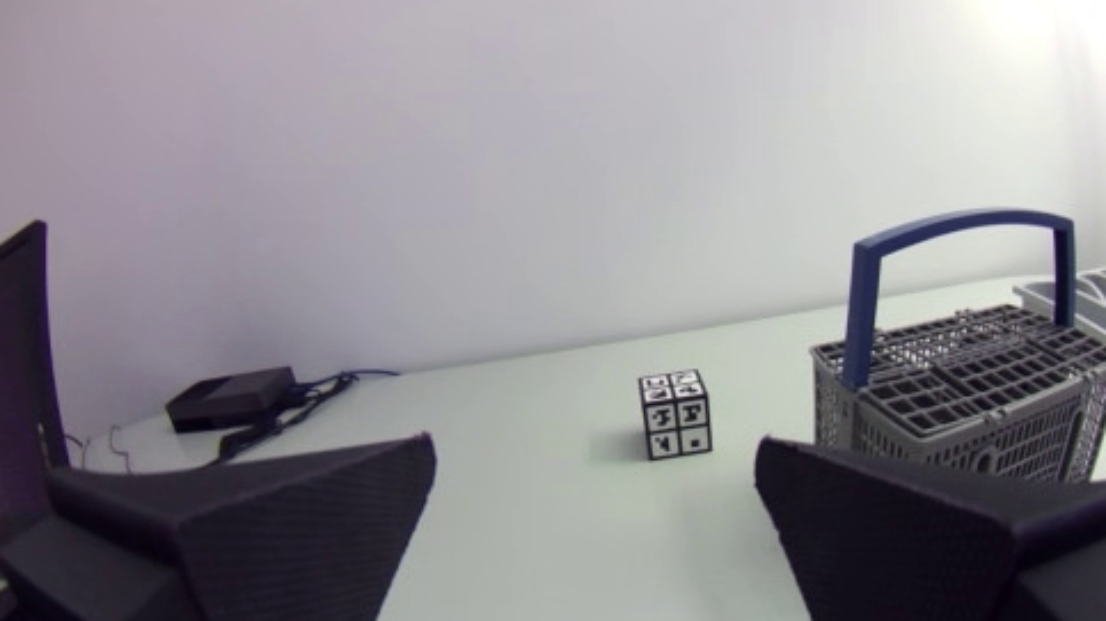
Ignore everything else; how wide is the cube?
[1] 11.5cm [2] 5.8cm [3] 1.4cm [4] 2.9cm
[2] 5.8cm
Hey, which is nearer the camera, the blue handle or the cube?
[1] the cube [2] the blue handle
[2] the blue handle
